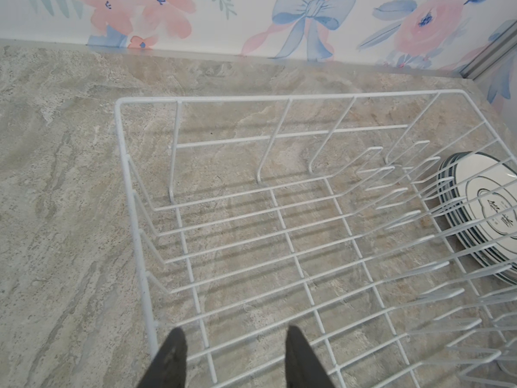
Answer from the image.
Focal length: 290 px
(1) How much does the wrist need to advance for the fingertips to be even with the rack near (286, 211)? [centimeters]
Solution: ~23.9cm
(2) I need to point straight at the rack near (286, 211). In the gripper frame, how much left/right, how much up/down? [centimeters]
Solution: 6.7cm right, 10.9cm down
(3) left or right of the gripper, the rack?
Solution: Right
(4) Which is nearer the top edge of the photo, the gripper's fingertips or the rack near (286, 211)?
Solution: The rack near (286, 211)
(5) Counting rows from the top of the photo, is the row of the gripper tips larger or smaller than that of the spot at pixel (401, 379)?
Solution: Smaller
